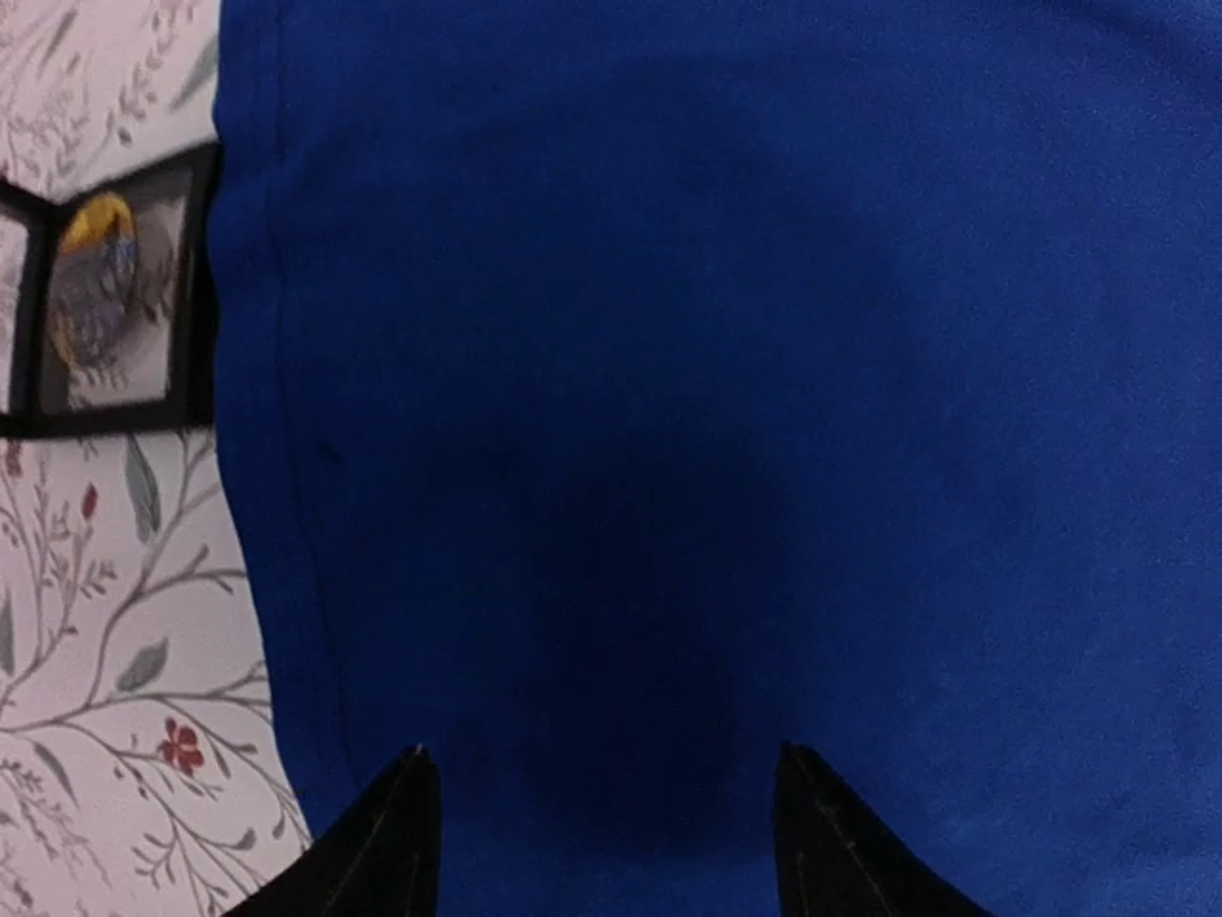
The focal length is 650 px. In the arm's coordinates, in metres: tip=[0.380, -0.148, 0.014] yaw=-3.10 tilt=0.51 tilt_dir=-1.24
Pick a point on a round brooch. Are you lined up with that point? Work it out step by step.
Round brooch: pixel (96, 262)
Going straight down, the gripper lands at: (621, 741)
Gap right in the picture ≈ -0.124 m
Gap up in the picture ≈ 0.097 m
Picture right, in the arm's axes = (cos(yaw), sin(yaw)) = (cos(-3.10), sin(-3.10)) = (-0.999, -0.042)
Picture up, in the arm's axes = (-sin(yaw), cos(yaw)) = (0.042, -0.999)
Move = gap right × picture right + gap up × picture up = -0.124 × (-0.999, -0.042) + 0.097 × (0.042, -0.999) = (0.128, -0.092) m
New position = tip + move = (0.380, -0.148) + (0.128, -0.092) = (0.508, -0.240) m
Distance to move = √(0.128² + (-0.092)²) = 0.158 m
Lined up (within 0.02 m)? 0.158 ≥ 0.02, so no
